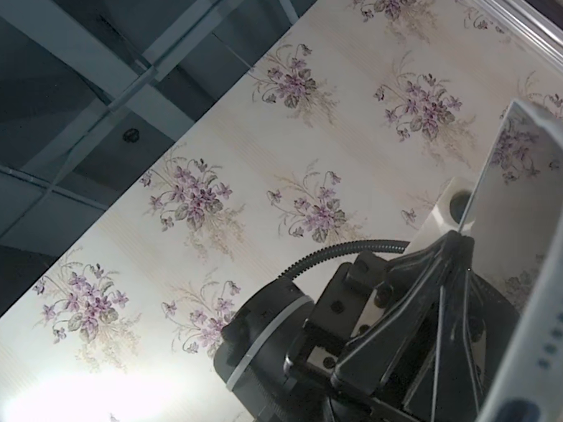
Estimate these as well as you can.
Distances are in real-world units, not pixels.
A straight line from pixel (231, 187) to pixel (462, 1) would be 0.478 m long.
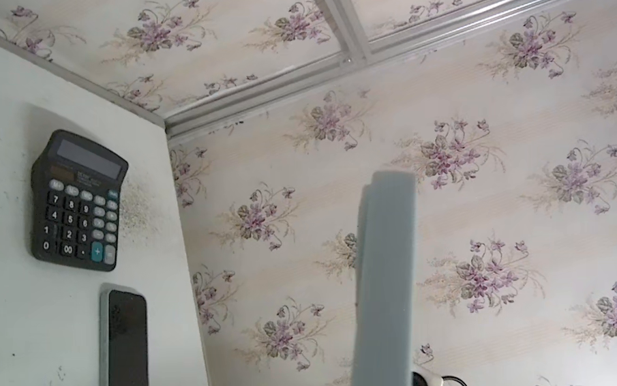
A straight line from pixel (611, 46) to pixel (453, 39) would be 0.271 m long.
